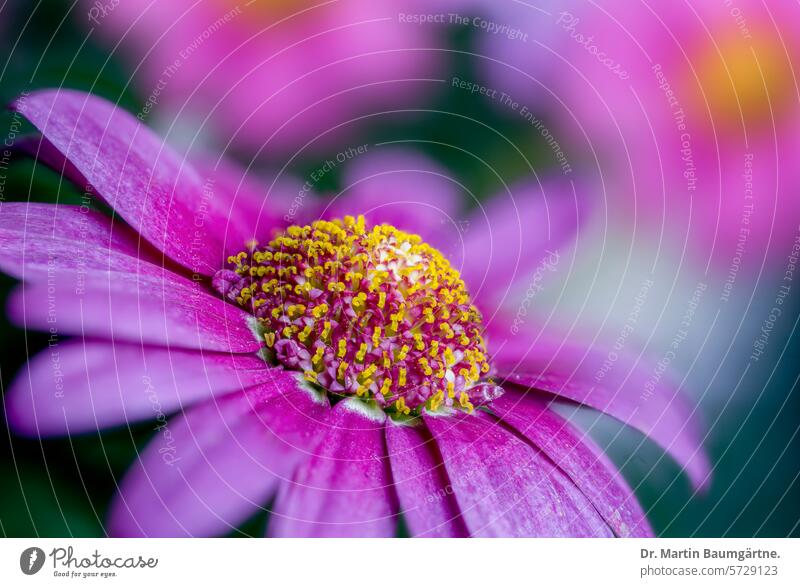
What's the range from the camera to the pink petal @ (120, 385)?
It's about 2.3 in away.
